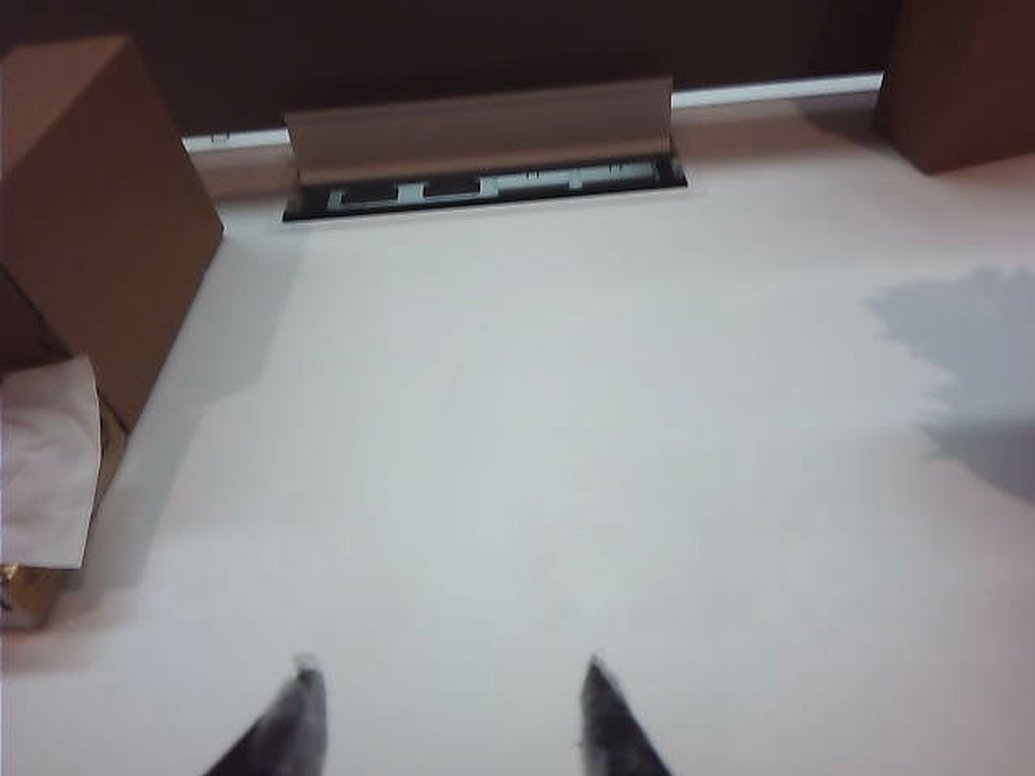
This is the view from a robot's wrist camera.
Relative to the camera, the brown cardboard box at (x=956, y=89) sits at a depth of 60 cm.
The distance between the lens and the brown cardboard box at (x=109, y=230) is 50 cm.
